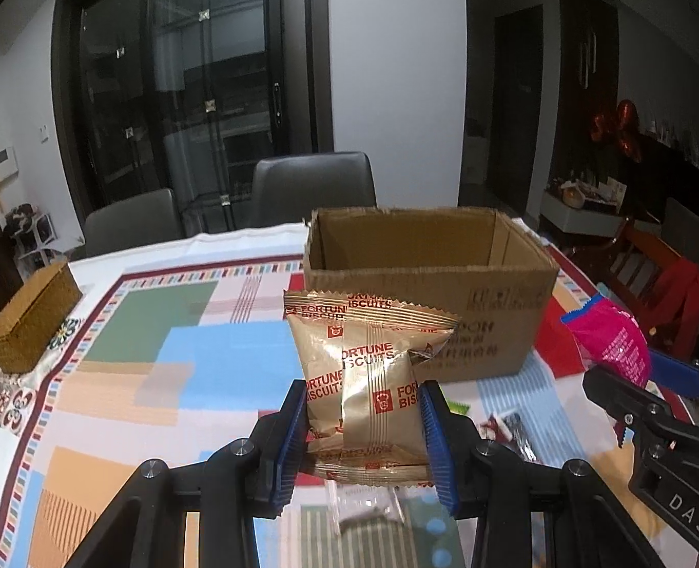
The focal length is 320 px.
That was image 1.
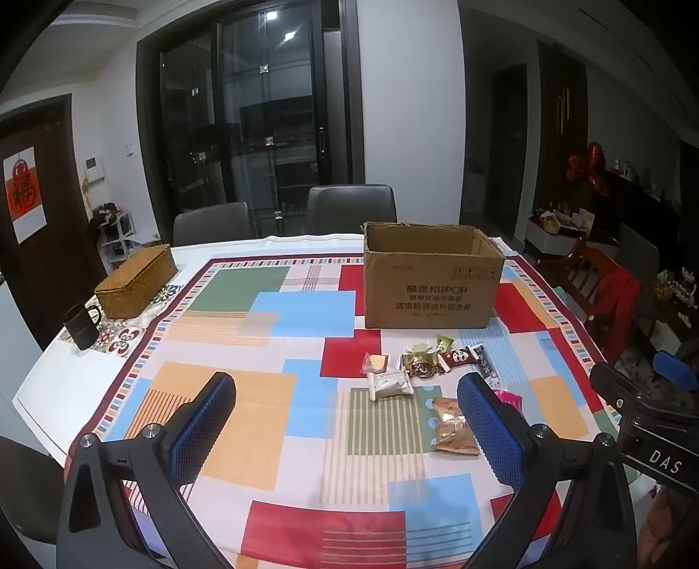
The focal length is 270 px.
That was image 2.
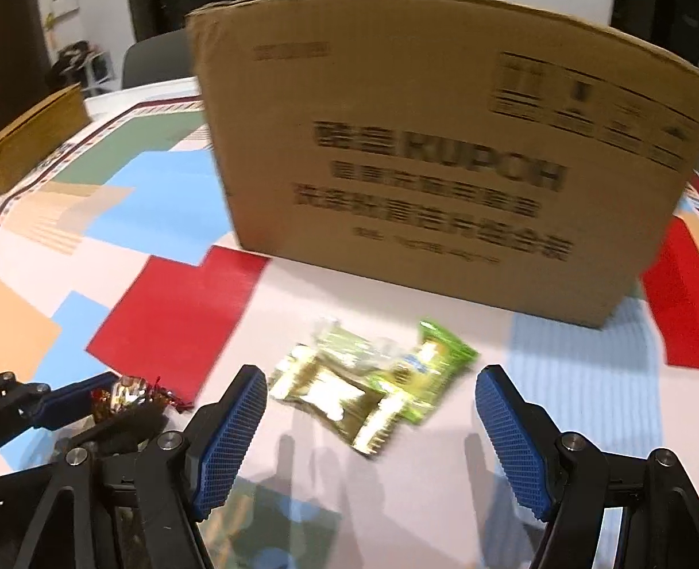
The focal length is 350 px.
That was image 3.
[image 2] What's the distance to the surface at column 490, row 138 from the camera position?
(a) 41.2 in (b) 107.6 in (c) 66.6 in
(b)

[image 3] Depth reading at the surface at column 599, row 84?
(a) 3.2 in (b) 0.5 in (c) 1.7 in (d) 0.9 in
(a)

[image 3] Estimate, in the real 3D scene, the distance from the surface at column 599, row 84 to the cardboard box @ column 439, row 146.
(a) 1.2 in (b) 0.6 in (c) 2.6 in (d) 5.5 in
(c)

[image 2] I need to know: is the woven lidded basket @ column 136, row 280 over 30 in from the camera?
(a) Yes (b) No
(b)

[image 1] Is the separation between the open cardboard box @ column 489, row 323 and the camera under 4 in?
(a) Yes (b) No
(b)

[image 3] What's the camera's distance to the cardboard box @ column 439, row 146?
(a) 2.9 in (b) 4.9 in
(b)

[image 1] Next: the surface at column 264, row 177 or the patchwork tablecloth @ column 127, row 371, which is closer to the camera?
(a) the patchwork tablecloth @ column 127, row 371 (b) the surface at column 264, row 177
(a)

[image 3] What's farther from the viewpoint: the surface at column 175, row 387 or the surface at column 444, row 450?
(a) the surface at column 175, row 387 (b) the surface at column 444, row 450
(a)

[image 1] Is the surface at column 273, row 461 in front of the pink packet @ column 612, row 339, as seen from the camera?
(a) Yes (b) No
(a)

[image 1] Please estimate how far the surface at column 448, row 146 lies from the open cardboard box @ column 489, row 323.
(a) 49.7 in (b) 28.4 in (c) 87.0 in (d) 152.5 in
(a)

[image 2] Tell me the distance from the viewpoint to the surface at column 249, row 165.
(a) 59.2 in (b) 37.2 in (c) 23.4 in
(a)

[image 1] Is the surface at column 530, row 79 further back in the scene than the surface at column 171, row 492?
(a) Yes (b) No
(a)

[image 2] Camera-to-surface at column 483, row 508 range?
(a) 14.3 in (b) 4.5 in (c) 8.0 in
(c)

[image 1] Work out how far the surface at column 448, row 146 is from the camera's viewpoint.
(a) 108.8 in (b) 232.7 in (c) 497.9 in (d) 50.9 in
(d)

